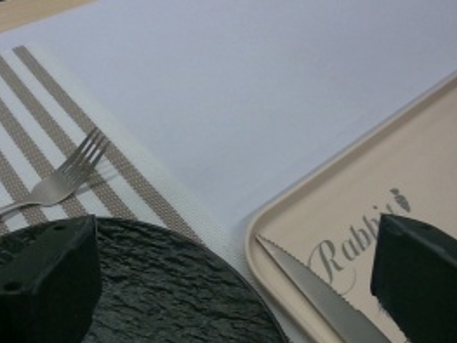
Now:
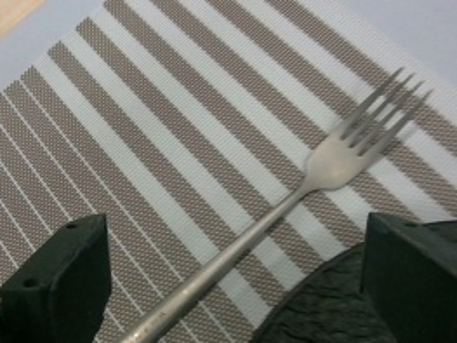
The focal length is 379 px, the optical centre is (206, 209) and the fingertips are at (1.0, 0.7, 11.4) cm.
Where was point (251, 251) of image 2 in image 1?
out of view
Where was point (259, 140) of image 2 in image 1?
[7, 168]
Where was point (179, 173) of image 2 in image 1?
out of view
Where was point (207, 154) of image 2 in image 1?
out of view
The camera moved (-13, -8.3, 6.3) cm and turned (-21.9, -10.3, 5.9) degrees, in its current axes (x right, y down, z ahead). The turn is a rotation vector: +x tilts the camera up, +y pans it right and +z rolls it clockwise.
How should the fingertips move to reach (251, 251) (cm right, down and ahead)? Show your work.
Match in image 1: out of view, so can't triangulate
Depth ≈ 18.7 cm
Right of the camera = (x − centre x) × depth / focal length = (251 − 206) × 18.7 / 379 = 2.2 cm
Down from the camera = (y − centre y) × depth / focal length = (251 − 209) × 18.7 / 379 = 2.1 cm
From the fingertips = (right, down, depth) − fingertips = (2.2, 2.1, 18.7) − (1.0, 0.7, 11.4) = (1.2, 1.4, 7.3) cm
Is that point where the fingertips would close? no
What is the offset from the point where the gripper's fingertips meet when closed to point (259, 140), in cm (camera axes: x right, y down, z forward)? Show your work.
Match in image 1: (7, 168)
Lens distortion: small
With the camera's turn undone = (7, 168) rotated by (21.9, 10.3, -5.9) degrees = (61, 36)
Disparity in x = 61 − 259 = -198 px
Pixels from centre = 61 − 206 = -145 px
Depth = (focal length × move right − pixels from centre × move ahead) / disparity = (379 × (-13) − (-145) × 6.3) / (-198) = (-4927 − (-913.5)) / (-198) = -4013.5 / (-198) = 20.3 cm
Right of the camera = (x − centre x) × depth / focal length = (259 − 206) × 20.3 / 379 = 2.8 cm
Down from the camera = (y − centre y) × depth / focal length = (140 − 209) × 20.3 / 379 = -3.7 cm
From the fingertips = (right, down, depth) − fingertips = (2.8, -3.7, 20.3) − (1.0, 0.7, 11.4) = (1.8, -4.4, 8.9) cm
Is that point where the fingertips would close? no
